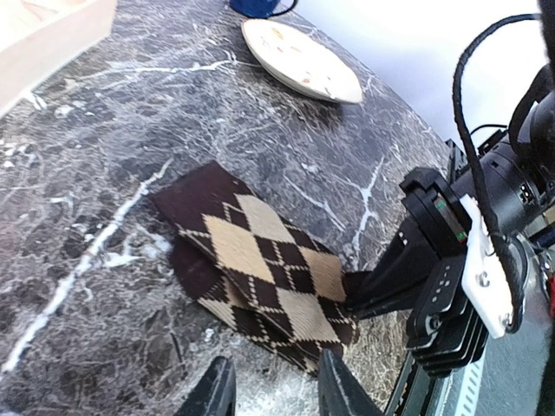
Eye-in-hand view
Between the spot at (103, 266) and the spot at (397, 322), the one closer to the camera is the spot at (103, 266).
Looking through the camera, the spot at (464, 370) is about 0.226 metres away.
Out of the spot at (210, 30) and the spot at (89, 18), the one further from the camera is the spot at (210, 30).
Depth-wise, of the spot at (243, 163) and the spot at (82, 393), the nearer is the spot at (82, 393).
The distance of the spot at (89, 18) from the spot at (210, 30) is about 0.187 metres.
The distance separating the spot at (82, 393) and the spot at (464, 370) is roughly 0.320 metres.
